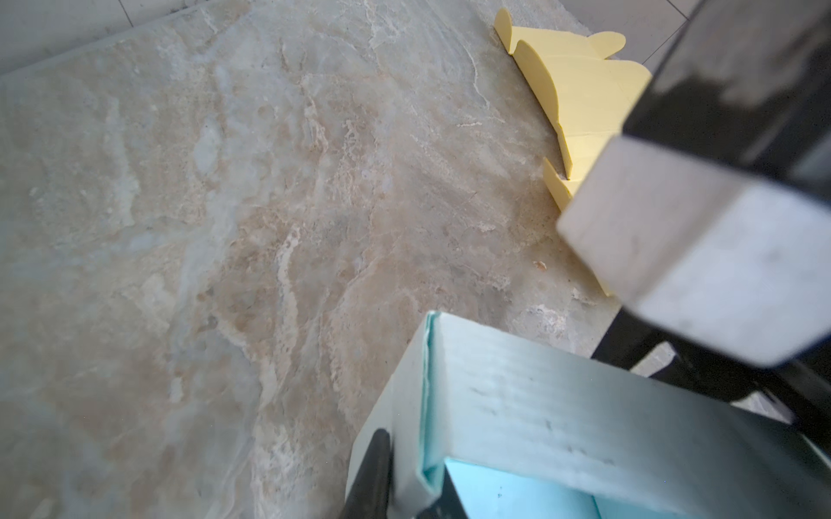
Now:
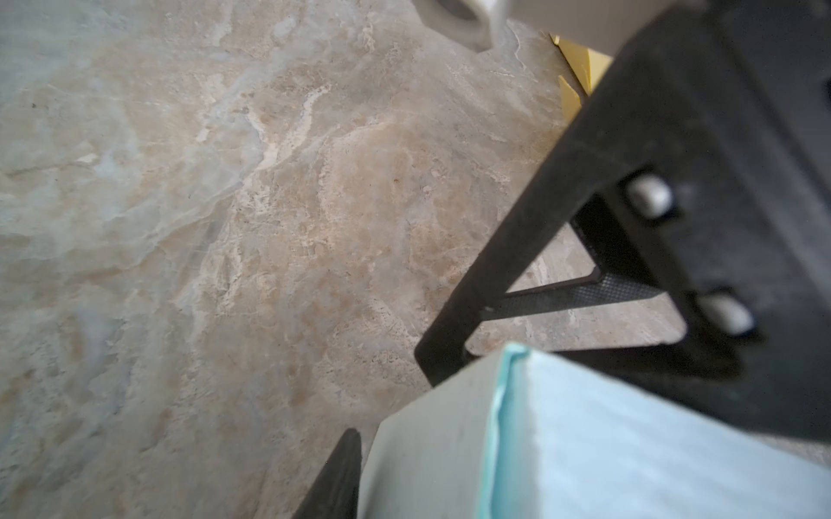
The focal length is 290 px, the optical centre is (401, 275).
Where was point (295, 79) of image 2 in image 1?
[254, 238]
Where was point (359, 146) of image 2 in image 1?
[358, 312]
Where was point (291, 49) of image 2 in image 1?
[229, 186]
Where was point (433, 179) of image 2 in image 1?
hidden
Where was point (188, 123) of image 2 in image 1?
[151, 380]
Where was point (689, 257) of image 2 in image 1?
moved
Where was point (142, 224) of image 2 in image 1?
out of view
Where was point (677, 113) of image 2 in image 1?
moved
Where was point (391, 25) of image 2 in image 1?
[334, 90]
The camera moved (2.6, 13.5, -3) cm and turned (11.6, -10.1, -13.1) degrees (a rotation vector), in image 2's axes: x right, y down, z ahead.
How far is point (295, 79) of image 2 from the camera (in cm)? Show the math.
Same point in image 1: (254, 238)
Lens distortion: small, but non-square pixels can throw off triangulation
Depth by eye ≈ 21.3 cm
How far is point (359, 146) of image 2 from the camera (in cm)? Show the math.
Same point in image 1: (358, 312)
Lens distortion: small
Corrected for the turn = (358, 312) rotated by (-11.6, 10.1, 13.1) degrees = (394, 367)
Parallax in y = 367 - 146 = 221 px
Pixels from centre = 367 - 275 = 92 px
Depth = (focal length · move down - pixels from centre · move ahead) / parallax = (290 · 13.5 - 92 · (-3)) / 221 = (3915 - (-276)) / 221 = 4191 / 221 = 19.0 cm
